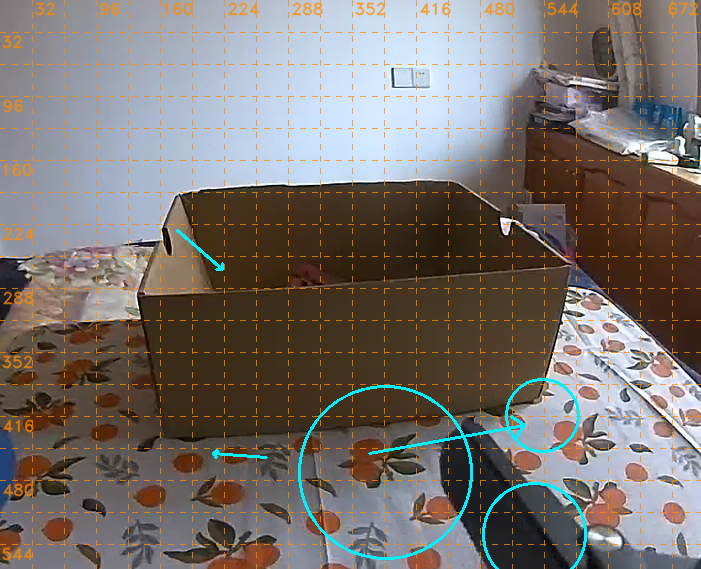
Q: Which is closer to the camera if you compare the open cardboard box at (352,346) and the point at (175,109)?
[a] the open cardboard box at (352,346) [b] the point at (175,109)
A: a
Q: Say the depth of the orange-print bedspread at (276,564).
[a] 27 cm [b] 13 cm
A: a
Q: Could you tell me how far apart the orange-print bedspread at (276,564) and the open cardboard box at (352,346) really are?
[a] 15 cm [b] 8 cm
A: a
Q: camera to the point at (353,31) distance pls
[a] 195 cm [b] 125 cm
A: a
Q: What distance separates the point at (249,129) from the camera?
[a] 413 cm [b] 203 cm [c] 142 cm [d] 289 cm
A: b
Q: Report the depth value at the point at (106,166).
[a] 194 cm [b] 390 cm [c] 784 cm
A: a
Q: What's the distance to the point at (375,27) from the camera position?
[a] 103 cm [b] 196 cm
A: b
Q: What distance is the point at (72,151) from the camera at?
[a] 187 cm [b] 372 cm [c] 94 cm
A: a
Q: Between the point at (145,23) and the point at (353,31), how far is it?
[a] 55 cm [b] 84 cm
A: b
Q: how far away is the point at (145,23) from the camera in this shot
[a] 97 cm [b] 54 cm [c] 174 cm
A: c
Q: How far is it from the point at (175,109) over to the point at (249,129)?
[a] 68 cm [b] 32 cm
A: b
